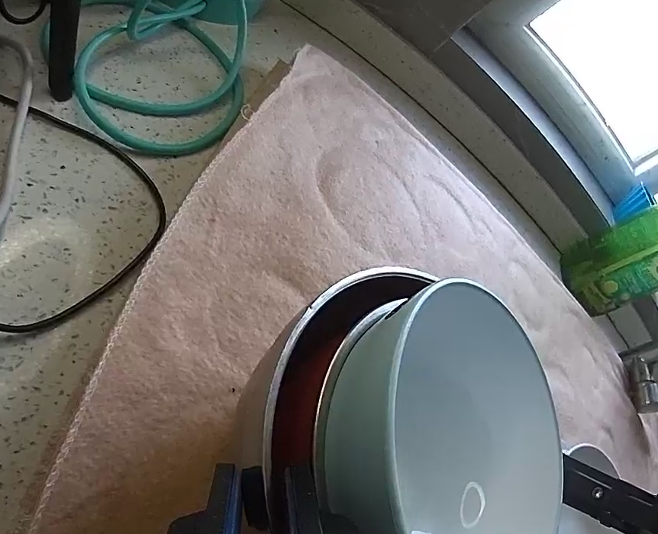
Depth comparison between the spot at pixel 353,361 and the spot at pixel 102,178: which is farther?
The spot at pixel 102,178
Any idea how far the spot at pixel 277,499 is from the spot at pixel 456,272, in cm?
24.6 cm
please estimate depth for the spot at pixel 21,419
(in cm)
14.9 cm
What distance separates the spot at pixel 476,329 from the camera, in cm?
16.4 cm
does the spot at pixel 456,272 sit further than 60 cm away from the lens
Nope
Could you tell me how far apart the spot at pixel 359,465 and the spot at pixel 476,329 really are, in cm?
8.4 cm
